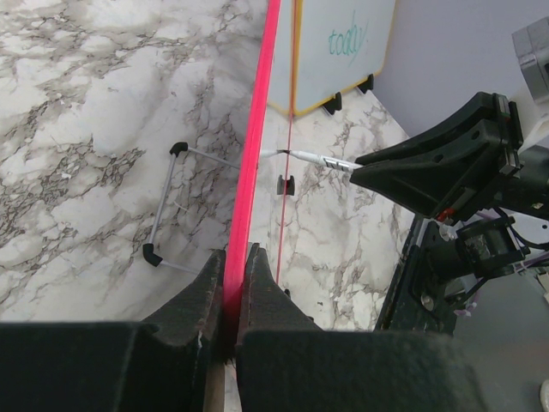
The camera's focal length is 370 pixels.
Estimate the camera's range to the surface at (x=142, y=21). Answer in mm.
It's 486 mm away.

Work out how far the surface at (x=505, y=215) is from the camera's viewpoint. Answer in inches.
Maybe 22.0 in.

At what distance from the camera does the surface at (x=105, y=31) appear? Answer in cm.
That's 44.1 cm.

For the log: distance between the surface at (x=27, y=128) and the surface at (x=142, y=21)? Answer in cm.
That's roughly 23.4 cm.

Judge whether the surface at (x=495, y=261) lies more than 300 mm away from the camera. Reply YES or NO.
YES

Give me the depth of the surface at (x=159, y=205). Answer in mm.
390 mm.

